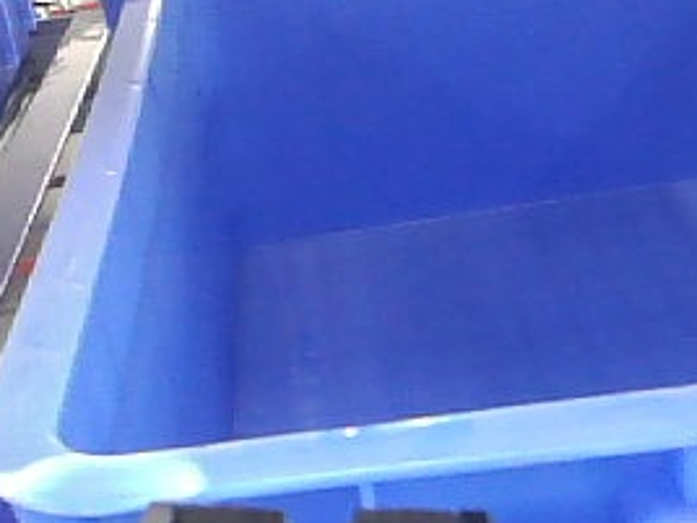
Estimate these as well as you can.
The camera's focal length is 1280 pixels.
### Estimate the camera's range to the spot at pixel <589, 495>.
~21.4 cm

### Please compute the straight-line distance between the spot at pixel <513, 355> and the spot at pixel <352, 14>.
~17.7 cm

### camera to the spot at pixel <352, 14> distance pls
~59.5 cm

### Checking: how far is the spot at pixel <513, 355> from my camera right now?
~53.4 cm

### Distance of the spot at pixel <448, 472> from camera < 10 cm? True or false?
false

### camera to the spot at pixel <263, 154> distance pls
~61.7 cm

